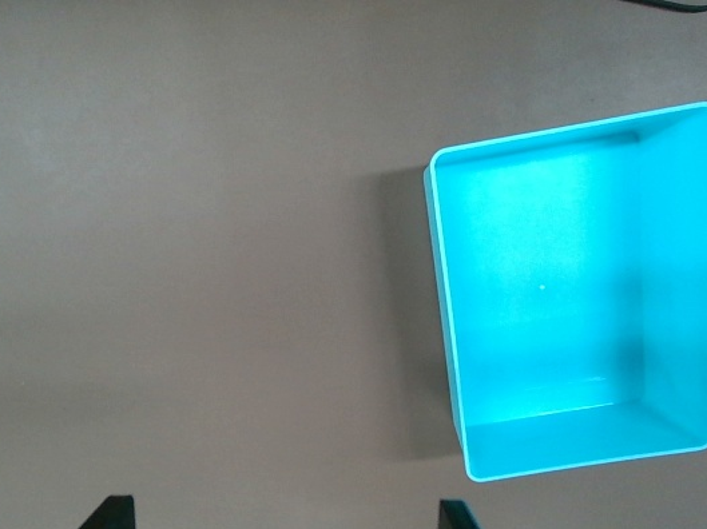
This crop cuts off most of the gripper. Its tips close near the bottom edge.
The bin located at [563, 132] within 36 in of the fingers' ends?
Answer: Yes.
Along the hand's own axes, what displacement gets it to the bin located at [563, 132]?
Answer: Right 8.5 in, up 7.4 in, forward 11.7 in.
